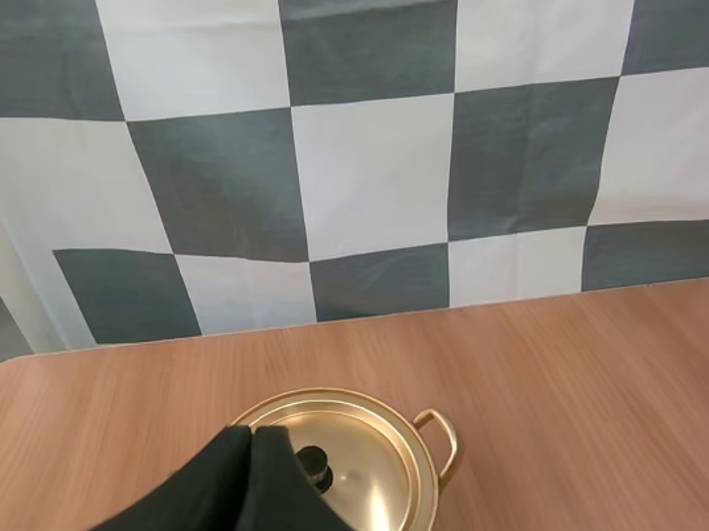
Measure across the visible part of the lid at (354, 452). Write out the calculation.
Physical span ≈ 14.9 cm
Opposite edges: (287, 393), (431, 520)
Span in pixels = √((431 - 287)² + (520 - 393)²) = 192 px
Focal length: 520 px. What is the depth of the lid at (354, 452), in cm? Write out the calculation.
Distance from the camera = focal length × physical span / span in pixels = 520 × 14.9 / 192 = 40.4 cm
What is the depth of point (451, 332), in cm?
57.0
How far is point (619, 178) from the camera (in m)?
0.535
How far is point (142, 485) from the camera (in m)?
0.456
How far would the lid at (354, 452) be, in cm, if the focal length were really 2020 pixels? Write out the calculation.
Distance from the camera = focal length × physical span / span in pixels = 2020 × 14.9 / 192 = 156.8 cm
